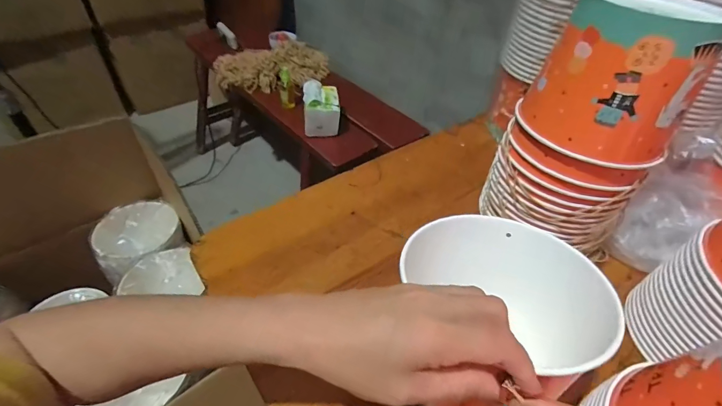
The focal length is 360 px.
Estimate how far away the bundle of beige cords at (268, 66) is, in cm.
120.9
